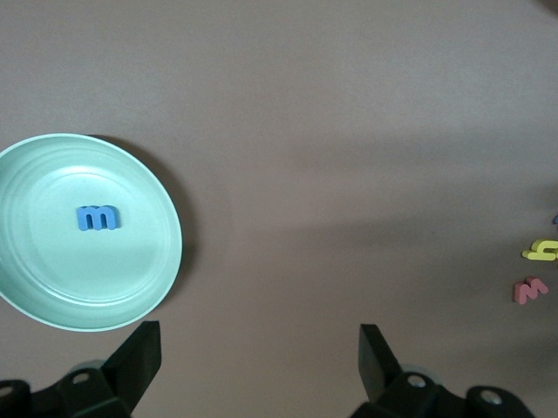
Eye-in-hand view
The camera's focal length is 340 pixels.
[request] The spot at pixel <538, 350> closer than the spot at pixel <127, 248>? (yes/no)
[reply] No
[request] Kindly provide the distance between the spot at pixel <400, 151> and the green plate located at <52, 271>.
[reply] 384 millimeters
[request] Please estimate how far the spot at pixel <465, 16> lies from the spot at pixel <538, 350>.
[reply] 394 millimeters
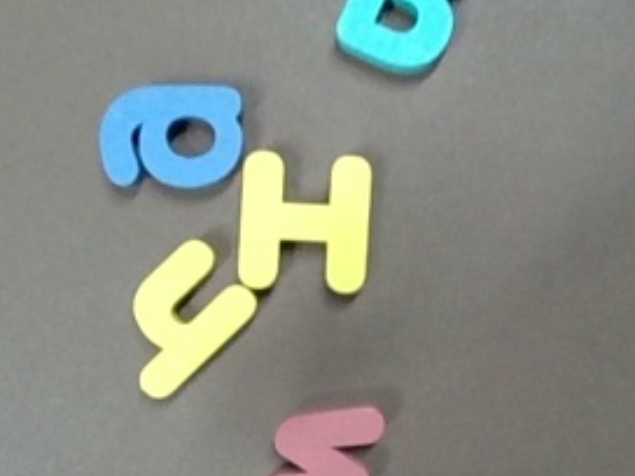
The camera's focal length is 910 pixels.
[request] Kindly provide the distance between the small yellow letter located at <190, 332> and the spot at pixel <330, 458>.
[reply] 44 millimeters
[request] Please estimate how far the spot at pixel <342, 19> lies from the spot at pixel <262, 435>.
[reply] 99 millimeters
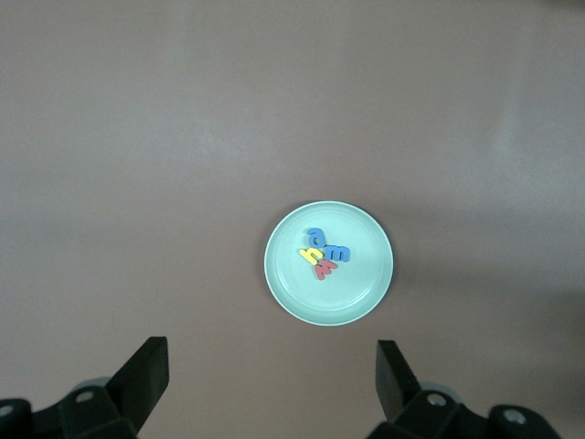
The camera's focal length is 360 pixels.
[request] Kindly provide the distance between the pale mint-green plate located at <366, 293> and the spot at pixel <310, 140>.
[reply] 260 millimeters
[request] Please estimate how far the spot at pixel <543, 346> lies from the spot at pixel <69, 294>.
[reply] 806 millimeters
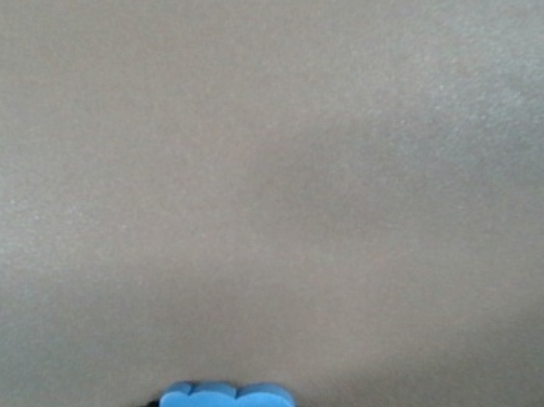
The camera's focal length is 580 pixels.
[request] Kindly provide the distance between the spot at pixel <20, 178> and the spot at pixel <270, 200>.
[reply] 68 millimeters
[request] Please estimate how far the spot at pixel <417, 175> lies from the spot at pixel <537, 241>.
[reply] 37 millimeters
